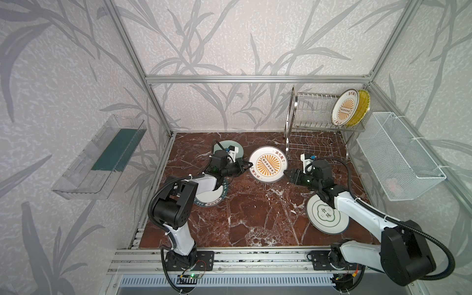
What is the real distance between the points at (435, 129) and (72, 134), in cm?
125.6
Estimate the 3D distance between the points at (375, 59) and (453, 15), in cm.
30.6
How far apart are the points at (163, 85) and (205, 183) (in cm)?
68.6
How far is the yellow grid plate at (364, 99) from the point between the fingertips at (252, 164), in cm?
59.1
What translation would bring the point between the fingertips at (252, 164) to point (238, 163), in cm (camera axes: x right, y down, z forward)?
-6.6, -1.4, -8.7
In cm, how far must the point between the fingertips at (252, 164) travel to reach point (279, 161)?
13.8
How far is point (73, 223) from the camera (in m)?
0.596
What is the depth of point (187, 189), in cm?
51.2
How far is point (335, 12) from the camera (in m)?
0.763
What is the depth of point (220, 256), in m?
0.773
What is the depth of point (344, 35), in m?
0.831
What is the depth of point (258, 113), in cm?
117.6
